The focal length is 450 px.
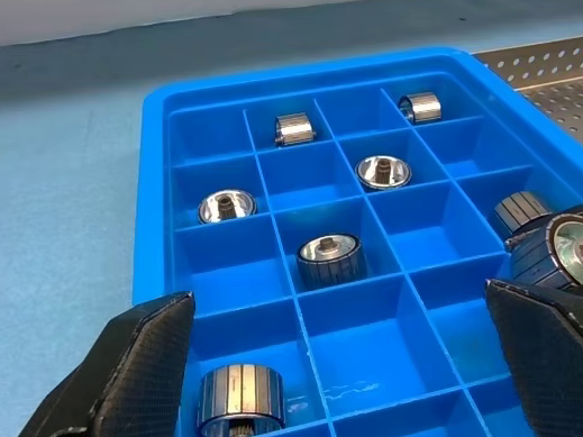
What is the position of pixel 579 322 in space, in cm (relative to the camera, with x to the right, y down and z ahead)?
(4.8, 1.7, 7.1)

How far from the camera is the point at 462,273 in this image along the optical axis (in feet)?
0.73

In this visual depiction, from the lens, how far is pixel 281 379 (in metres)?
0.20

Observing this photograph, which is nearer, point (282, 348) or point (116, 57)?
point (282, 348)

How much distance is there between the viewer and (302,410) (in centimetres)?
20.1

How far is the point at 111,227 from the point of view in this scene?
30.7 cm

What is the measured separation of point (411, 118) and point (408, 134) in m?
0.04

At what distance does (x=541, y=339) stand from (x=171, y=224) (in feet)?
0.65

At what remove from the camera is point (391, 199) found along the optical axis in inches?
10.42

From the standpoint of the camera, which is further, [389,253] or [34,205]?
[34,205]

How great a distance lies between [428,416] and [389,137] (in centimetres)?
18.4

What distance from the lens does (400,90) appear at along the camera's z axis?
1.107 feet

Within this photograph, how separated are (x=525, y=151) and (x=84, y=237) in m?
0.29

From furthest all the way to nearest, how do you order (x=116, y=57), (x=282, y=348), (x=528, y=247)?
1. (x=116, y=57)
2. (x=282, y=348)
3. (x=528, y=247)

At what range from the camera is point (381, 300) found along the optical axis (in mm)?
224

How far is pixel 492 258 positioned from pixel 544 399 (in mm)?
141

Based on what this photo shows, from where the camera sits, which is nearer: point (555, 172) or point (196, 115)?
point (555, 172)

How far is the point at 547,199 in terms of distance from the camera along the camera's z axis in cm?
25.3

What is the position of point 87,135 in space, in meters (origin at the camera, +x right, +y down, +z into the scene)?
(-0.180, -0.073, 0.390)

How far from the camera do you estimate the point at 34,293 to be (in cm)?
27.2

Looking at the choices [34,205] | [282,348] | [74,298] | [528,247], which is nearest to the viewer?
[528,247]

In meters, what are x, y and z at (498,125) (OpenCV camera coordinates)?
(0.138, -0.062, 0.293)

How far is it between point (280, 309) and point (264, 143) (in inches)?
6.13
